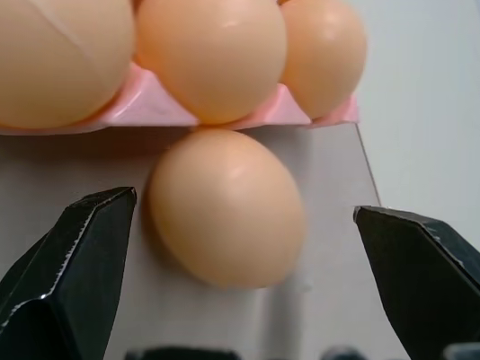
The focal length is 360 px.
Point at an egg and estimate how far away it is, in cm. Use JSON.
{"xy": [226, 206], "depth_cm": 8.8}
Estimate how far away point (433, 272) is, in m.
0.068
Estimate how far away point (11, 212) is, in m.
0.089
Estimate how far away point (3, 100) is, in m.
0.063
